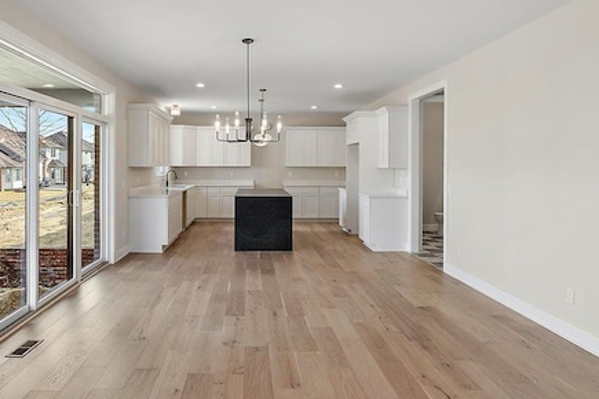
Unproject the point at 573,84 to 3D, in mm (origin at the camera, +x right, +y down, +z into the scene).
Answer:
(2142, -920, 3548)

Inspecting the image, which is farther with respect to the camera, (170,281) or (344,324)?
(170,281)

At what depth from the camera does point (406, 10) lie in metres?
3.55

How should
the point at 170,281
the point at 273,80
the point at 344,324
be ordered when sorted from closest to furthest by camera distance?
the point at 344,324 → the point at 170,281 → the point at 273,80

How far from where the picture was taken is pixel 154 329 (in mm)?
3552

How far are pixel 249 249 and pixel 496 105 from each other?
4.13 meters

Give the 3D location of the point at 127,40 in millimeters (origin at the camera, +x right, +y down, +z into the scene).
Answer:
(-1782, -1642, 4136)

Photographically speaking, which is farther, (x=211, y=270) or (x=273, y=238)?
(x=273, y=238)

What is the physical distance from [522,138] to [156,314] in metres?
3.78

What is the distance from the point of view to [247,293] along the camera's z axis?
4659mm

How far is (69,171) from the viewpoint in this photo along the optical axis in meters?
4.44

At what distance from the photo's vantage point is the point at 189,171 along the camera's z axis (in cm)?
1040

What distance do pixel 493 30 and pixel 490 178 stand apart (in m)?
1.51

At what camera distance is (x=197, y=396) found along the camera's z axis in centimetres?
257

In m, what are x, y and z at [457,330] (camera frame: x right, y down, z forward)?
(1.29, 1.08, 3.80)

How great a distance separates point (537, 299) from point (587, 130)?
1.55 metres

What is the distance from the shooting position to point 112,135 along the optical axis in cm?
560

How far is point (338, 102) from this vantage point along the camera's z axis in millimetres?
8819

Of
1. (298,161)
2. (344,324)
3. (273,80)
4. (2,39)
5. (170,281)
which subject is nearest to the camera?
(2,39)

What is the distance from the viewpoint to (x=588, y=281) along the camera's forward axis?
139 inches

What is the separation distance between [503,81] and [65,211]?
476 cm

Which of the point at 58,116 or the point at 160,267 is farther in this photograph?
the point at 160,267

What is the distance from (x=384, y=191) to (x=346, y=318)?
397cm
